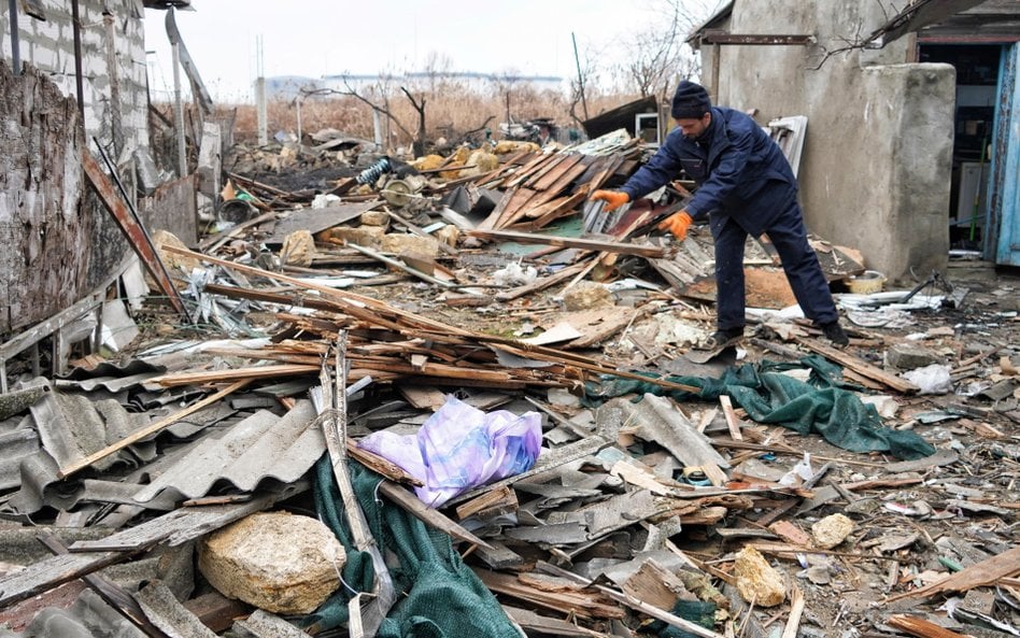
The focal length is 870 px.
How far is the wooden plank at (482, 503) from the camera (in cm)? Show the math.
Endpoints: (456, 515), (516, 495)
Physical size ≈ 25.2 cm
Size in the image = √((516 − 456)² + (515 − 495)²) = 63 px
Distance from the camera = focal length × physical size ÷ size in the image = 870 × 25.2 ÷ 63 = 348.0 cm
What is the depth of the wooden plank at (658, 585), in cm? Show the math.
Endpoints: (632, 573), (673, 609)
Physical size ≈ 20.9 cm
Size in the image = √((673 − 632)² + (609 − 573)²) = 55 px
Distance from the camera = focal length × physical size ÷ size in the image = 870 × 20.9 ÷ 55 = 330.6 cm
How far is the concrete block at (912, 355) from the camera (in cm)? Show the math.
Endpoints: (885, 357), (940, 357)
Physical size ≈ 40.0 cm
Size in the image = 940 − 885 = 55 px
Distance from the camera = focal length × physical size ÷ size in the image = 870 × 40.0 ÷ 55 = 632.7 cm
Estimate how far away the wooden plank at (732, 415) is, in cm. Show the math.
Endpoints: (724, 395), (738, 440)
Physical size ≈ 28.9 cm
Size in the image = √((738 − 724)² + (440 − 395)²) = 47 px
Distance from the camera = focal length × physical size ÷ size in the image = 870 × 28.9 ÷ 47 = 535.0 cm
